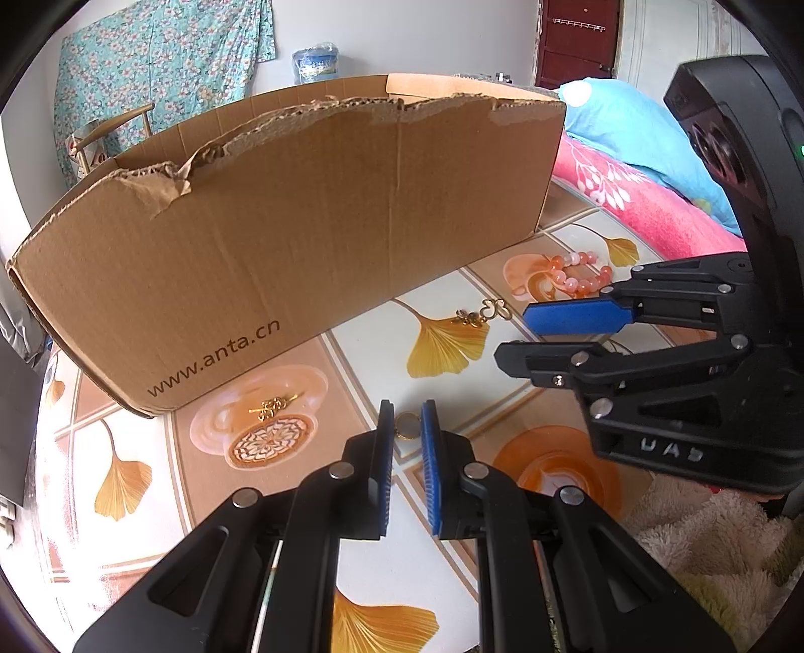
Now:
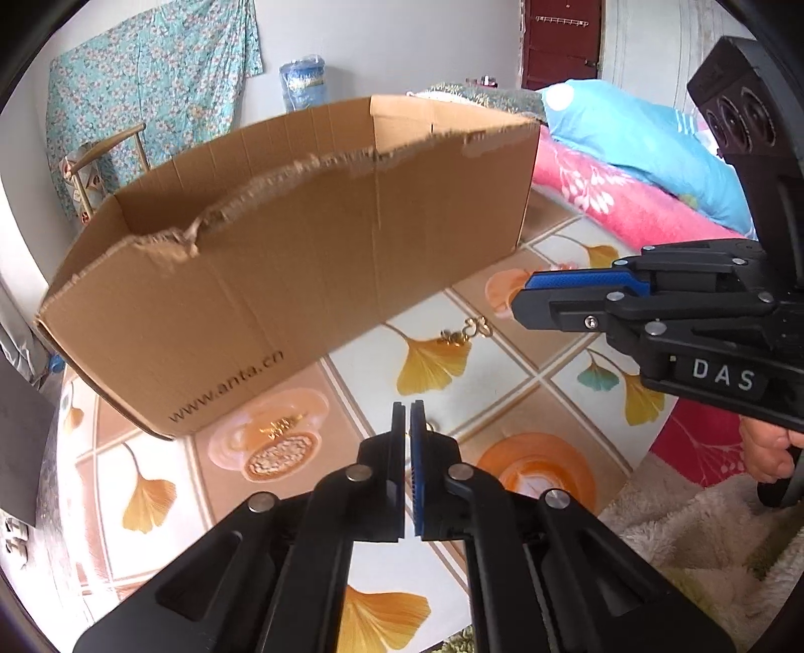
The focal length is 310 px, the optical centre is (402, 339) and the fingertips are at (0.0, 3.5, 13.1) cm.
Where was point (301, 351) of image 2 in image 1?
[301, 322]
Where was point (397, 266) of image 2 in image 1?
[413, 235]
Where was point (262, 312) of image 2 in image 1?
[259, 272]
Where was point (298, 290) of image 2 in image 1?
[303, 249]
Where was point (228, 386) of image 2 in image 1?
[215, 358]
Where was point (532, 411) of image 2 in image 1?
[555, 402]
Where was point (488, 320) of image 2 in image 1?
[507, 302]
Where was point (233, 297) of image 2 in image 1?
[228, 251]
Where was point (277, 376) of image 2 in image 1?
[272, 350]
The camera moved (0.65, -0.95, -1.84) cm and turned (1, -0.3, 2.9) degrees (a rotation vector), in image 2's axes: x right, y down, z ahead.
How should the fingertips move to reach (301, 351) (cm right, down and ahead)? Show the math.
In image 1: (301, 322)
Lens distortion: too large to triangulate
Depth by eye ≈ 16.2 cm
Right of the camera ≈ -5.5 cm
Down from the camera ≈ 0.7 cm
From the fingertips = (right, down, depth) - fingertips = (-5.5, 0.7, 16.2) - (0.0, 3.5, 13.1) = (-5.5, -2.8, 3.1) cm
Would closing now pinch that exact spot? no
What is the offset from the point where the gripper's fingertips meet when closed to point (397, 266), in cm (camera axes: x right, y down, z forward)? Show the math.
In image 1: (413, 235)
Lens distortion: too large to triangulate
Depth by eye ≈ 16.7 cm
Right of the camera = (x - centre x) · depth / focal length = (397 - 402) · 16.7 / 310 = -0.3 cm
Down from the camera = (y - centre y) · depth / focal length = (266 - 339) · 16.7 / 310 = -3.9 cm
From the fingertips = (right, down, depth) - fingertips = (-0.3, -3.9, 16.7) - (0.0, 3.5, 13.1) = (-0.3, -7.4, 3.6) cm
Would closing now pinch that exact spot? no
